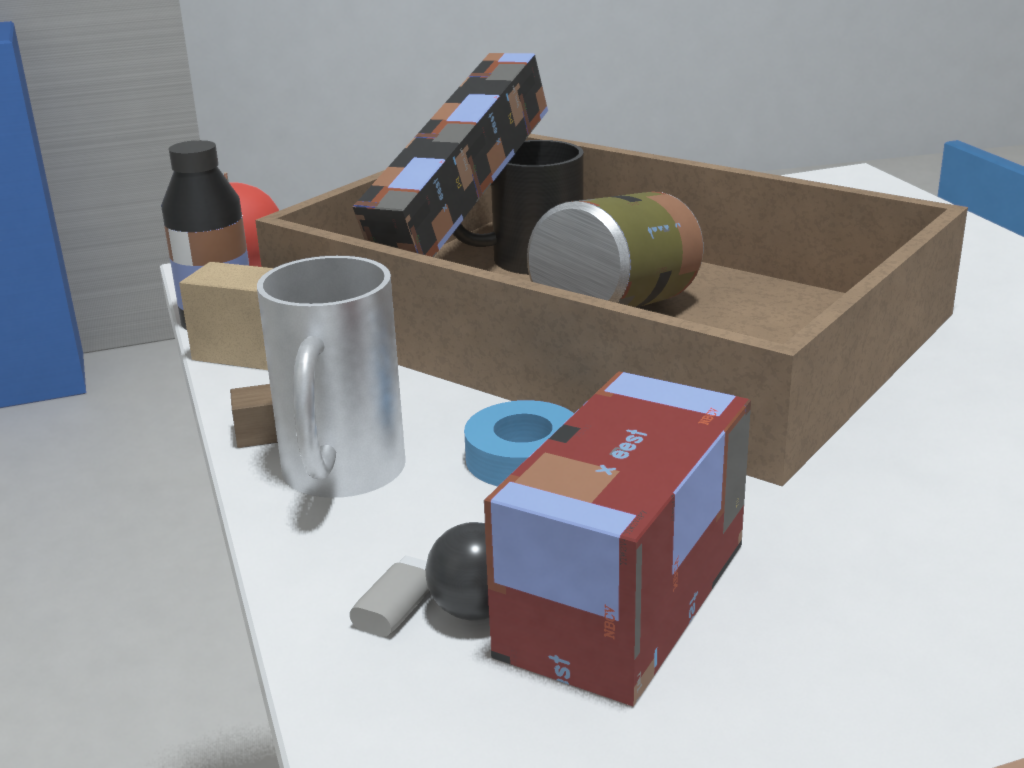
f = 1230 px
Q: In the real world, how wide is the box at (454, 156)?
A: 59 millimetres.
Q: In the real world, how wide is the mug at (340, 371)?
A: 64 millimetres.
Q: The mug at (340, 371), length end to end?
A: 126 millimetres.
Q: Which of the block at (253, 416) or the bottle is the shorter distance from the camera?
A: The block.
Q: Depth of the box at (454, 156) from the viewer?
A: 803 millimetres.
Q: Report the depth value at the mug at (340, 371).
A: 606 millimetres.
